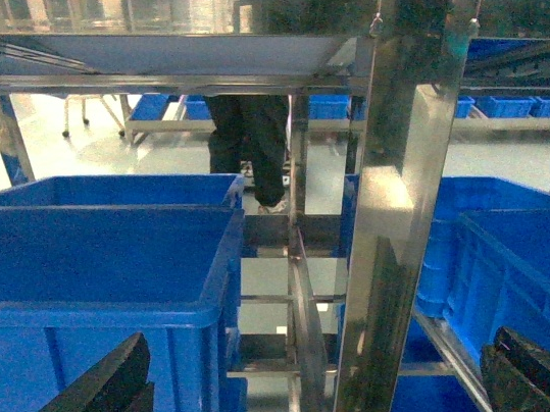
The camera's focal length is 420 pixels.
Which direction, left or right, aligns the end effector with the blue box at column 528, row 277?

Right

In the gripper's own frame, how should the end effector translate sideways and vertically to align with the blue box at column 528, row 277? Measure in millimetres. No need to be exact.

Right: 238 millimeters, down: 171 millimeters

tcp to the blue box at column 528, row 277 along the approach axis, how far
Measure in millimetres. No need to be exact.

266 millimeters

